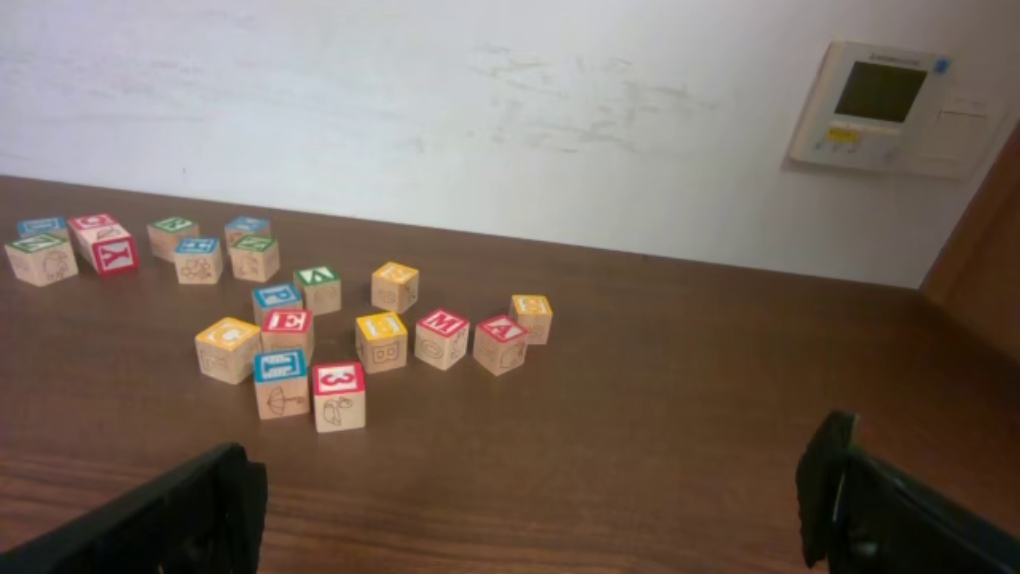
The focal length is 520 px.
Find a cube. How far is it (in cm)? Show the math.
Pixel: (501, 338)
Edges: (499, 316), (499, 375)
Span in the image = 375 - 316 = 59 px
Real span: about 4.5 cm
Depth = focal length * real span / span in the image = 520 * 4.5 / 59 = 39.7 cm
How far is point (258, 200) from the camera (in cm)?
61.1
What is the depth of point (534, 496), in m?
0.304
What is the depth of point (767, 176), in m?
0.597
